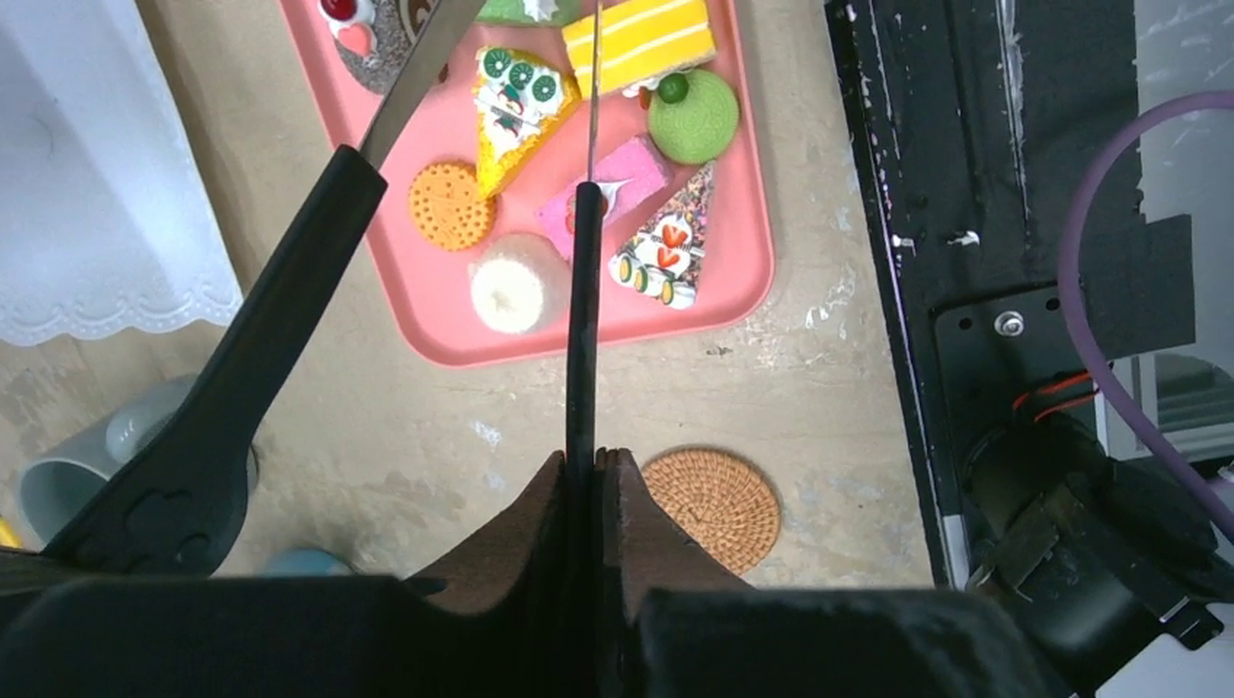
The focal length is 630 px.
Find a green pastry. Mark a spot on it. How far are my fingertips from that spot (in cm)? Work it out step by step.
Where the fingertips would meet: pixel (593, 461), depth ~ 14.8 cm
Green pastry: pixel (696, 112), depth ~ 29.8 cm
Forward = object depth - fingertip depth = 29.8 - 14.8 = 15.0 cm
Right of the fingertips ~ 4.1 cm
Down from the fingertips ~ -14.1 cm
Total distance = sqrt(forward**2 + right**2 + down**2) = sqrt(15.0**2 + 4.1**2 + (-14.1)**2) = 21.0 cm
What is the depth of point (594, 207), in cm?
14.8
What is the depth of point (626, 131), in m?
0.315
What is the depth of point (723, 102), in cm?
29.5
